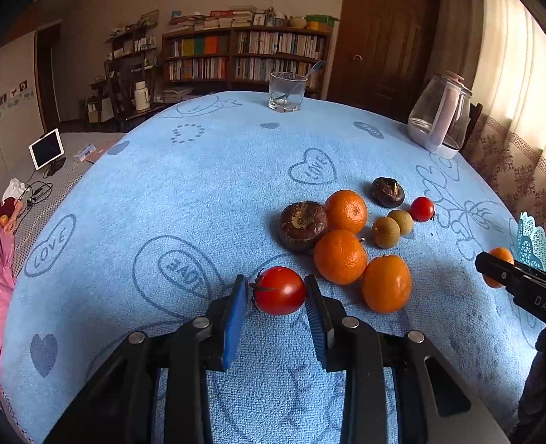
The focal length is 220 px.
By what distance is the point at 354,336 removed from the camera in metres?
0.066

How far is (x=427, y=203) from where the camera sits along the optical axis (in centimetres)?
20.4

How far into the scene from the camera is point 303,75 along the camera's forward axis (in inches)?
60.43

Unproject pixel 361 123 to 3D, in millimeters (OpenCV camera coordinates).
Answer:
(192, -216, 418)

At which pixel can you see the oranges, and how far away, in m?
(341, 257), 0.136 m

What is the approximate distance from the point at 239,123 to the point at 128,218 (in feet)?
0.781

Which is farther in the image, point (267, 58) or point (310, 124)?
point (267, 58)

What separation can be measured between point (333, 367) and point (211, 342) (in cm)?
4.4

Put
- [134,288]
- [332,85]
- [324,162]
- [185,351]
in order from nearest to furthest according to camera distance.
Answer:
[185,351] → [134,288] → [324,162] → [332,85]

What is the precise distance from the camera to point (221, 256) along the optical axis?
160mm

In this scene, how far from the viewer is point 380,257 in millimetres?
140

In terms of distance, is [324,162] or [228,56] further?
[228,56]

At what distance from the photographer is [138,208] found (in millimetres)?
180

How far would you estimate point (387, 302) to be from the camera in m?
0.123

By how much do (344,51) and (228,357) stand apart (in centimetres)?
213.9

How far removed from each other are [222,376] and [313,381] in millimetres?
52

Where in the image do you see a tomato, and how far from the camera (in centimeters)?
(280, 290), 10.5 centimeters

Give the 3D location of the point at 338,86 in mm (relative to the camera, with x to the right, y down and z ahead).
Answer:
(589, -1222, 1652)

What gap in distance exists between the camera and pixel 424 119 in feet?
1.380
